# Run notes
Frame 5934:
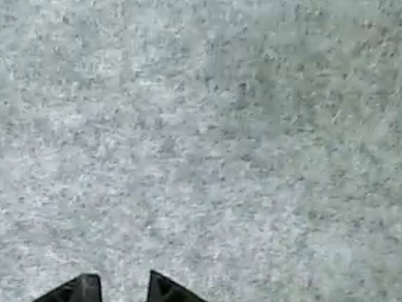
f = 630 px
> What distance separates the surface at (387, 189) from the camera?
Close to 18.9 cm.
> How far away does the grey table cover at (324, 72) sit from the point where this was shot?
It's about 18.2 cm away.
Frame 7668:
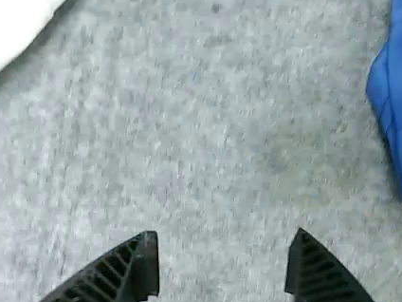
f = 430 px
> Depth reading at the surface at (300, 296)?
9.8 cm.
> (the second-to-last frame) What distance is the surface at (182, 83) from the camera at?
Roughly 17.8 cm from the viewpoint.
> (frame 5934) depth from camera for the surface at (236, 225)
18.6 cm from the camera.
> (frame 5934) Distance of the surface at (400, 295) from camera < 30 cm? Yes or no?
yes
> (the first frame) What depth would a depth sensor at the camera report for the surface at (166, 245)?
Maybe 18.5 cm.
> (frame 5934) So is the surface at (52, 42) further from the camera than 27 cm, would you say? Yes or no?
no
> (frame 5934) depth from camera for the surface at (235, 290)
Around 18.9 cm.
